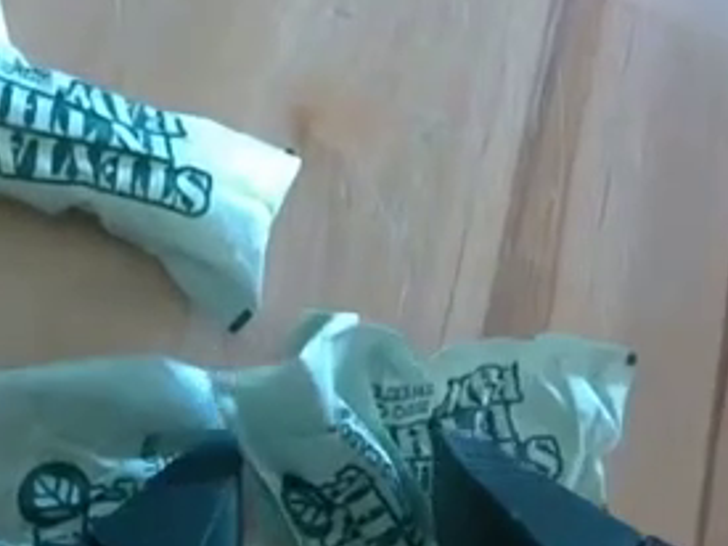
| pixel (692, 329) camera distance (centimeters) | 15 |
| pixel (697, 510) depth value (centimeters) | 14 |
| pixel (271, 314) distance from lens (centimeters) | 12 |
